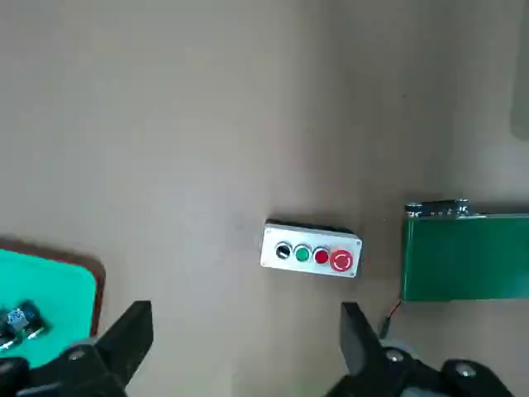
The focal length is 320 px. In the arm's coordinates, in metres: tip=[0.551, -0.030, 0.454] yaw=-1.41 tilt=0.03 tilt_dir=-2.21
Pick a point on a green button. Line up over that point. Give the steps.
Green button: pixel (302, 252)
Spot straight below the gripper: (260, 194)
Offset right in the picture ≈ 0.072 m
Offset up in the picture ≈ -0.093 m
Picture right, in the arm's axes = (cos(yaw), sin(yaw)) = (cos(-1.41), sin(-1.41)) = (0.160, -0.987)
Picture up, in the arm's axes = (-sin(yaw), cos(yaw)) = (0.987, 0.160)
Move = offset right × picture right + offset up × picture up = 0.072 × (0.160, -0.987) + (-0.093) × (0.987, 0.160) = (-0.080, -0.086) m
Target = tip + move = (0.551, -0.030) + (-0.080, -0.086) = (0.471, -0.116) m
Distance to move = √((-0.080)² + (-0.086)²) = 0.117 m
Lined up already (within 0.02 m)? 0.117 ≥ 0.02, so no
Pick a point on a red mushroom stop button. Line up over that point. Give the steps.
Red mushroom stop button: pixel (340, 258)
Spot straight below the gripper: (260, 194)
Offset right in the picture ≈ 0.137 m
Offset up in the picture ≈ -0.100 m
Picture right, in the arm's axes = (cos(yaw), sin(yaw)) = (cos(-1.41), sin(-1.41)) = (0.160, -0.987)
Picture up, in the arm's axes = (-sin(yaw), cos(yaw)) = (0.987, 0.160)
Move = offset right × picture right + offset up × picture up = 0.137 × (0.160, -0.987) + (-0.100) × (0.987, 0.160) = (-0.077, -0.151) m
Target = tip + move = (0.551, -0.030) + (-0.077, -0.151) = (0.474, -0.181) m
Distance to move = √((-0.077)² + (-0.151)²) = 0.169 m
Lined up already (within 0.02 m)? 0.169 ≥ 0.02, so no
